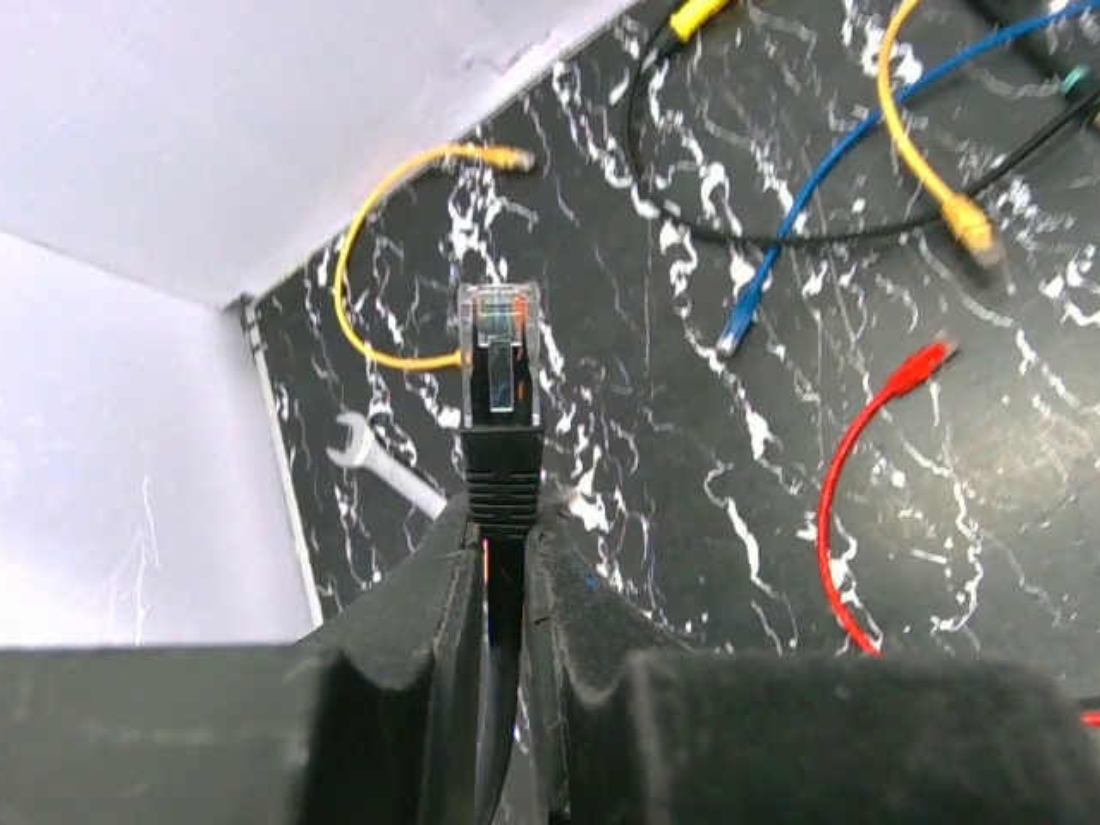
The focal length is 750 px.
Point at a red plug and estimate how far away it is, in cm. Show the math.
Location: (922, 365)
Endpoints: (889, 396), (948, 341)
Apparent size = sqrt((948 - 889)**2 + (396 - 341)**2) = 81 px
True size ~ 4.3 cm
Depth = focal length * true size / apparent size = 750 * 4.3 / 81 = 39.8 cm
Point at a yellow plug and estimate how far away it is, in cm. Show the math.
Location: (966, 219)
Endpoints: (949, 199), (999, 261)
Apparent size = sqrt((999 - 949)**2 + (261 - 199)**2) = 80 px
True size ~ 4.3 cm
Depth = focal length * true size / apparent size = 750 * 4.3 / 80 = 40.3 cm
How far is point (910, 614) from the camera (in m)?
0.403
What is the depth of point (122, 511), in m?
0.569
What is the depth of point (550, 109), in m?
0.605
